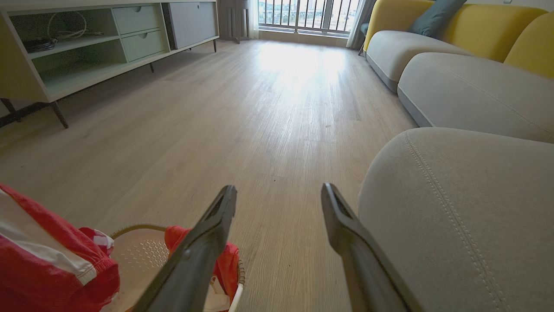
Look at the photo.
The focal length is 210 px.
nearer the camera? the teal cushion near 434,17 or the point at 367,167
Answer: The point at 367,167
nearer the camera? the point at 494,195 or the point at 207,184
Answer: The point at 494,195
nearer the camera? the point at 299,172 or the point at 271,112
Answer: The point at 299,172
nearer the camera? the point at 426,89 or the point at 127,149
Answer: The point at 127,149
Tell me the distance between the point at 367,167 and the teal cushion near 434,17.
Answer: ~192.6 cm
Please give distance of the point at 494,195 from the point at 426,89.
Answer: ~101.3 cm
